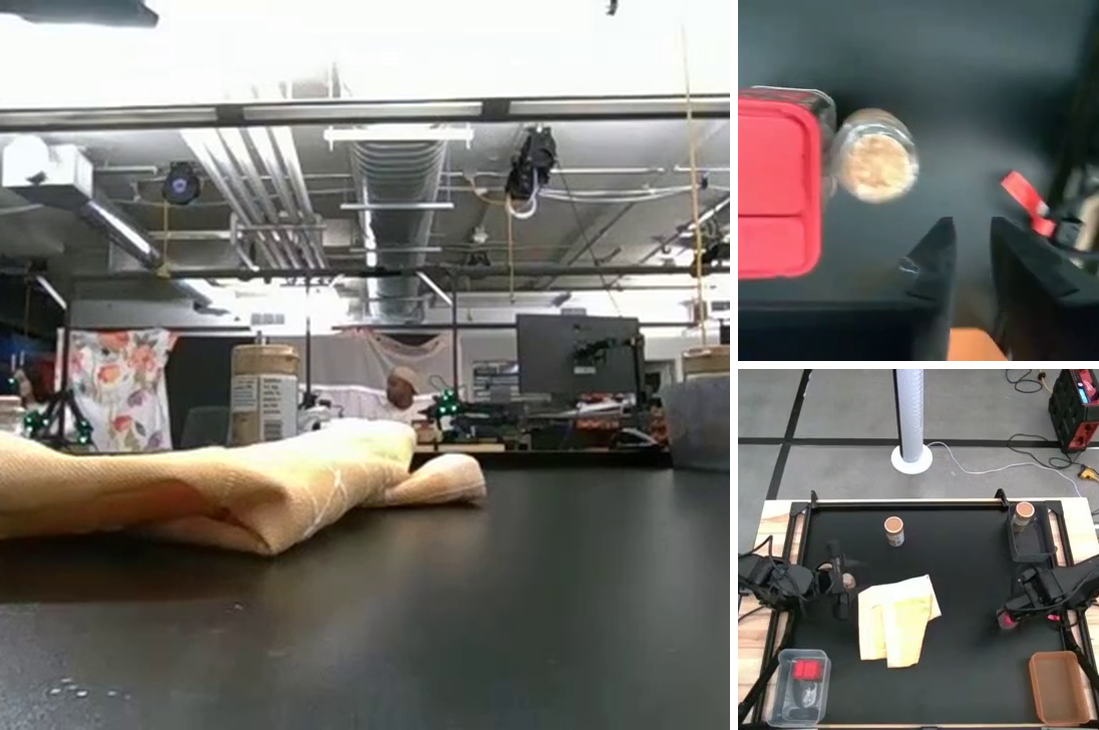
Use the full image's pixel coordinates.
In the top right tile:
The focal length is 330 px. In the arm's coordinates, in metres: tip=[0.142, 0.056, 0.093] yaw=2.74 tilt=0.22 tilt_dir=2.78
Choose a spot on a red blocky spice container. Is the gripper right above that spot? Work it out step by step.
Red blocky spice container: at (739, 186)
Where the gripper would land: (927, 151)
Error right in the picture: about -0.077 m
Error up in the picture: about 0.015 m (measured parallel to the ground, though from here the point appears below the landing spot)
Picture right, in the arm's axes = (cos(yaw), sin(yaw)) = (cos(2.74), sin(2.74)) = (-0.920, 0.391)
Picture up, in the arm's axes = (-sin(yaw), cos(yaw)) = (-0.391, -0.920)
Move = error right * picture right + error up * picture up = -0.077 * (-0.920, 0.391) + 0.015 * (-0.391, -0.920) = (0.065, -0.044) m
Target = tip + move = (0.142, 0.056) + (0.065, -0.044) = (0.207, 0.012) m
Length of the move = sqrt(0.065^2 + (-0.044)^2) = 0.078 m
Lined up (within 0.02 m)? 0.078 >= 0.02, so no
